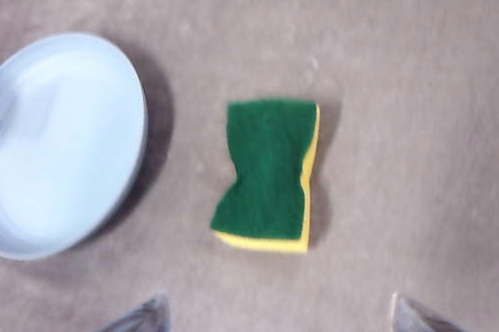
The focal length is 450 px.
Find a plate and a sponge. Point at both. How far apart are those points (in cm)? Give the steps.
Plate: pixel (52, 142), depth ~ 40.8 cm
Sponge: pixel (265, 173), depth ~ 30.4 cm
Gap in the image plane ~ 20.1 cm
Depth gap = 40.8 - 30.4 = 10.4 cm
Distance = sqrt(gap in the image plane**2 + depth gap**2) = sqrt(20.1**2 + 10.4**2) = 22.6 cm
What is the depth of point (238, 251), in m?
0.34
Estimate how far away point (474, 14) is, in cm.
31.7
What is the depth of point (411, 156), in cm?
31.0
